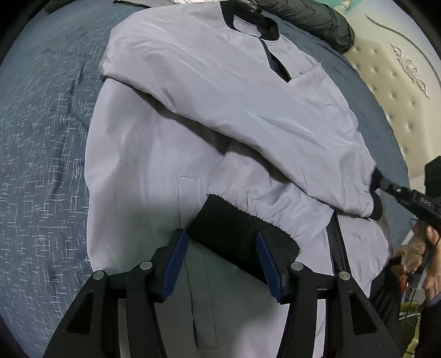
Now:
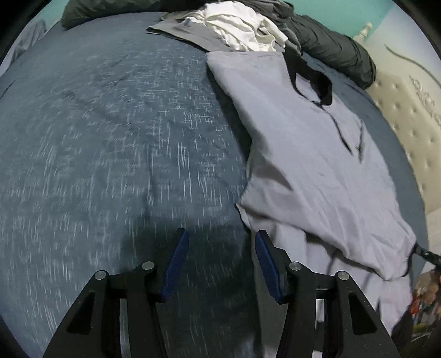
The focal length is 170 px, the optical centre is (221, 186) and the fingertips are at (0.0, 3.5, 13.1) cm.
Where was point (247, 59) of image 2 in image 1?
[175, 6]
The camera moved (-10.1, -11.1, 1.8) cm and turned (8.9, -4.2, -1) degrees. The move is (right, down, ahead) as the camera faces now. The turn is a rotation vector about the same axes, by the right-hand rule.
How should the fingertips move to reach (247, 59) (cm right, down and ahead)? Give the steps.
Match in image 1: (175, 6)
Lens distortion: too large to triangulate
Depth by eye ≈ 20.5 cm
Right of the camera ≈ 4.0 cm
Down from the camera ≈ -19.5 cm
From the fingertips = (right, down, depth) − fingertips = (4.0, -19.5, 20.5) − (0.0, 3.5, 13.1) = (4.0, -23.0, 7.4) cm
Between the fingers? no
